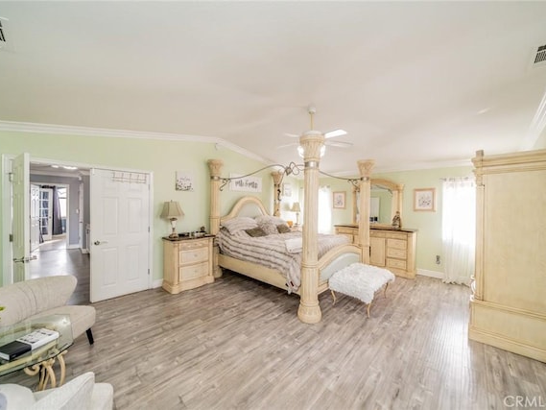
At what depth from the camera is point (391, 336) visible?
262 cm

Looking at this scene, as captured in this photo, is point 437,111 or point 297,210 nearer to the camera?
point 437,111

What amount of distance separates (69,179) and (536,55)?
11110 millimetres

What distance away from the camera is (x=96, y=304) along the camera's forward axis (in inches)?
136

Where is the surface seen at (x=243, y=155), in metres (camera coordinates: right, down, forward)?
(-0.73, -1.24, 5.53)

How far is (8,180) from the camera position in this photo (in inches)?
118

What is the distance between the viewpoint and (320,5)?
1436mm

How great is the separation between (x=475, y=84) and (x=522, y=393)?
281 centimetres

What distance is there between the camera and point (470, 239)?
4307 millimetres

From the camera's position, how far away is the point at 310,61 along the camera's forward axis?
2.02 m

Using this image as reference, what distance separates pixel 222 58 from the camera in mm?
2001

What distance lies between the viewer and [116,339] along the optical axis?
258 centimetres

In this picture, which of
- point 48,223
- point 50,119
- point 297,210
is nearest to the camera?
point 50,119

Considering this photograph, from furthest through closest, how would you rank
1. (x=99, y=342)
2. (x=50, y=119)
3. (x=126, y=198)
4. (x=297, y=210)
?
(x=297, y=210)
(x=126, y=198)
(x=50, y=119)
(x=99, y=342)

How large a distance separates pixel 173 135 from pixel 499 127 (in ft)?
17.3

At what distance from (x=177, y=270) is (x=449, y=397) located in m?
3.79

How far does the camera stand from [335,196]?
657 centimetres

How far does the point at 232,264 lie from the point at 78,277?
3.32 meters

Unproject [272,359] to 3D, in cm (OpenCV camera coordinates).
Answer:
(-1, 155, 224)

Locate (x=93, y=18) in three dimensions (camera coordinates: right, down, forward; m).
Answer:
(-1.21, -1.26, 1.53)

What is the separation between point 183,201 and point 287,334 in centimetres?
314

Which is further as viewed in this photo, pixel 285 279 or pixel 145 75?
pixel 285 279

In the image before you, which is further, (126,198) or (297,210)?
(297,210)
